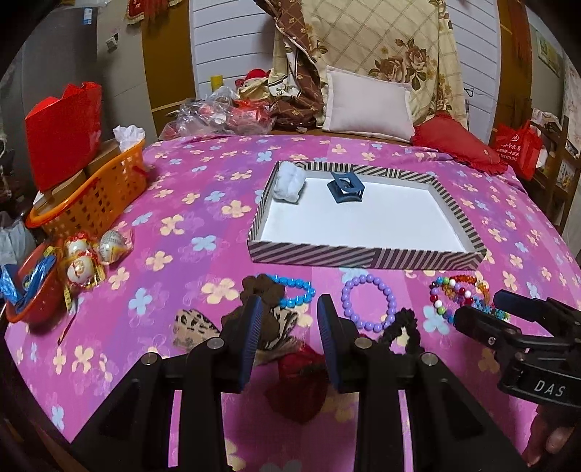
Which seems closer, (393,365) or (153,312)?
(393,365)

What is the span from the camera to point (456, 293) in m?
0.218

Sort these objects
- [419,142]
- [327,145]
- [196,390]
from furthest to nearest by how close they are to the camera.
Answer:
1. [419,142]
2. [327,145]
3. [196,390]

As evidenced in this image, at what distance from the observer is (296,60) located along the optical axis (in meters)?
0.708

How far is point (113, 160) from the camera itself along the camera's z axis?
314 millimetres

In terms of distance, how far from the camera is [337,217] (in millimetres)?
338

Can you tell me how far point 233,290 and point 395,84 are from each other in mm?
1137

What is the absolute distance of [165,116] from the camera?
103.0cm

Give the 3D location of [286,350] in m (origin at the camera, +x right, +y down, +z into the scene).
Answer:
(-0.003, 0.089, 0.172)

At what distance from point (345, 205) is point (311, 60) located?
0.770 metres

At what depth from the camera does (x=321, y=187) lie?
1.322 ft

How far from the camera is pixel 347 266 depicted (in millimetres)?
264

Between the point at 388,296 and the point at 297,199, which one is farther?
the point at 297,199

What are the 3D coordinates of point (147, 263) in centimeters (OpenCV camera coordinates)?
(-20.9, 2.8, 27.8)

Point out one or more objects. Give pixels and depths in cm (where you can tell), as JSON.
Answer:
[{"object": "striped tray", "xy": [367, 256], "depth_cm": 24.6}, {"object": "purple bracelet", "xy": [369, 303]}, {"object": "brown scrunchie", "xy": [263, 287], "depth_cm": 21.9}, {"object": "pink bedspread", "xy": [182, 189], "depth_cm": 43.1}, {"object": "blue bead bracelet", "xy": [300, 292]}, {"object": "white scrunchie", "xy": [289, 183], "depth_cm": 34.9}]

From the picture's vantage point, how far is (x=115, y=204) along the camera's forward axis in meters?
0.358

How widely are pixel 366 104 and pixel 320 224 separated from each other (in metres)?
0.772

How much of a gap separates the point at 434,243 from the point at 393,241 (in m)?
0.072
